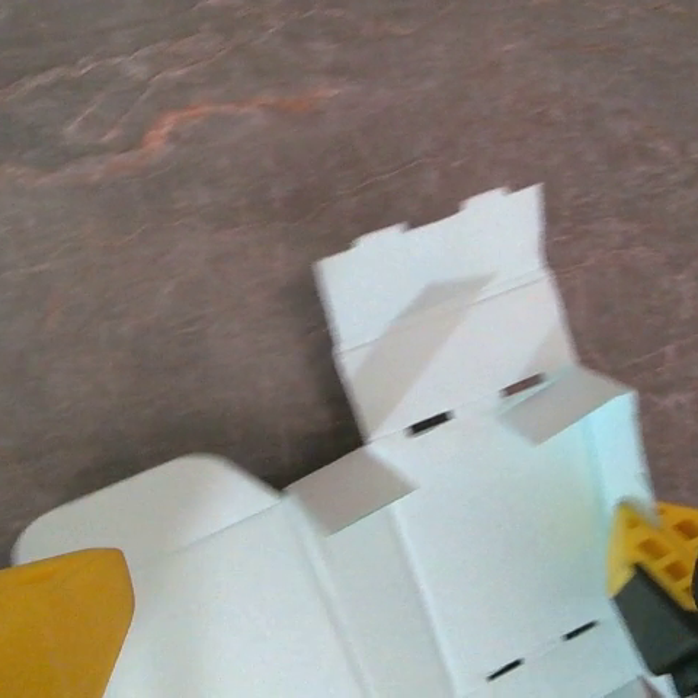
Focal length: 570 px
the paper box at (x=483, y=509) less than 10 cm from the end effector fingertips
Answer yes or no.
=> No
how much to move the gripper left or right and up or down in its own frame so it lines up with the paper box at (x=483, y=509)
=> 3.3 cm to the right, 10.4 cm down
